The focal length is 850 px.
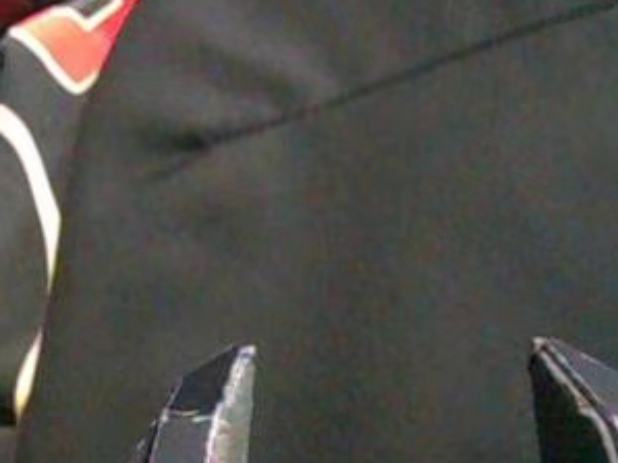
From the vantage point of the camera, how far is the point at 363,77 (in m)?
0.175

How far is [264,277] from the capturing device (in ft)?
0.535

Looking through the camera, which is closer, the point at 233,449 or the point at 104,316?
the point at 233,449

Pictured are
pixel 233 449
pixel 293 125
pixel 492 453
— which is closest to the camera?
pixel 233 449

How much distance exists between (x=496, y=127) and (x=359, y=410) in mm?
59

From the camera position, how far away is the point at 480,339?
15.1 cm

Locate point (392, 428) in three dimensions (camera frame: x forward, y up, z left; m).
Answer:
(0.148, -0.034, -0.015)

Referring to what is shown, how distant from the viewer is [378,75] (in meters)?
0.174

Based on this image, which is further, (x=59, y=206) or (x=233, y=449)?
(x=59, y=206)

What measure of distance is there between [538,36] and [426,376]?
0.070 meters

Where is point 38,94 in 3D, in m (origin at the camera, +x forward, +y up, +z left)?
(0.205, 0.033, 0.065)

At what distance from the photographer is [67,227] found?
182 mm

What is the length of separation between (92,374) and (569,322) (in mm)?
90

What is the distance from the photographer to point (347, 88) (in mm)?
175

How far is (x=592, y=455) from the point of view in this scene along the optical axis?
0.085m

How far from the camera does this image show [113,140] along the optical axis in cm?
18.5
